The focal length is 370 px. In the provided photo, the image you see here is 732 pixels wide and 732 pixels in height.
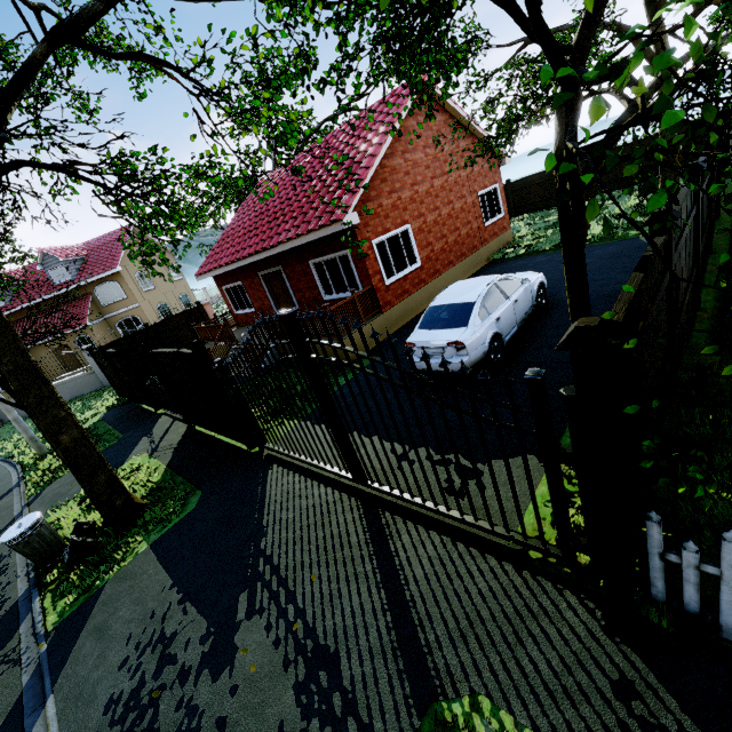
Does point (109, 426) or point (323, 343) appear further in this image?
point (109, 426)

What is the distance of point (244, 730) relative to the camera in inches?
133

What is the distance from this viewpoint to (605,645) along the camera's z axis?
9.84 feet

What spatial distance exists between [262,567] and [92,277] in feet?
105

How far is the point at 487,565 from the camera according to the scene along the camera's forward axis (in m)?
3.94

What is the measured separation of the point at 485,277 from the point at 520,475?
16.3ft

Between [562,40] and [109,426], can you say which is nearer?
[562,40]

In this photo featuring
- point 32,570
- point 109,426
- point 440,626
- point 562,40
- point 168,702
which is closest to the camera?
point 440,626

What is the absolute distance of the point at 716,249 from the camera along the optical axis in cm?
911

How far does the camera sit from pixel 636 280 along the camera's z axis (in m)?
3.06

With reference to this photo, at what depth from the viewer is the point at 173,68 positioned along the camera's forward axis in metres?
5.04

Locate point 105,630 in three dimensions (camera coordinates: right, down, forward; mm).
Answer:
(-3591, 3654, 5051)

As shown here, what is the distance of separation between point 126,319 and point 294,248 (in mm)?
24706

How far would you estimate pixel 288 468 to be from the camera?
22.9 feet

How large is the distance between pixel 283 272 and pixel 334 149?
4.78m

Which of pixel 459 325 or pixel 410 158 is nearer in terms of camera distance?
pixel 459 325

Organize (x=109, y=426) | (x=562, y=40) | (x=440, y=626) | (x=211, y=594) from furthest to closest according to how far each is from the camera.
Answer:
1. (x=109, y=426)
2. (x=562, y=40)
3. (x=211, y=594)
4. (x=440, y=626)

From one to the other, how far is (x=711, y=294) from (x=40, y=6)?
57.8 feet

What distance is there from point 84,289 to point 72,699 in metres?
32.8

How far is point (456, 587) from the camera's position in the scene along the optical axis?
3844 millimetres

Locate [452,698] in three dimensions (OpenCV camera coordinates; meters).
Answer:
(0.72, 2.76, 3.04)

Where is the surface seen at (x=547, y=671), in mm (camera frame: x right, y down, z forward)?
(1474, 2488, 2977)

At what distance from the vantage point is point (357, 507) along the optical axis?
5406 mm
